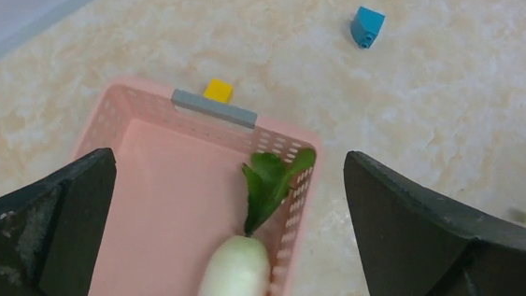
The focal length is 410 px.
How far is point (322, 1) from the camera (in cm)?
51.0
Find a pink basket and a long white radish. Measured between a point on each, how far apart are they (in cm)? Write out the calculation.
Pink basket: pixel (182, 137), depth ≈ 44.1 cm
Long white radish: pixel (232, 295), depth ≈ 33.5 cm
Difference in the image plane ≈ 13.5 cm
Depth difference = 44.1 − 33.5 = 10.6 cm
Distance = √(difference in the image plane² + depth difference²) = √(13.5² + 10.6²) = 17.2 cm
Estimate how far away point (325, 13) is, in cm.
50.3
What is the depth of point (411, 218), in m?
0.092
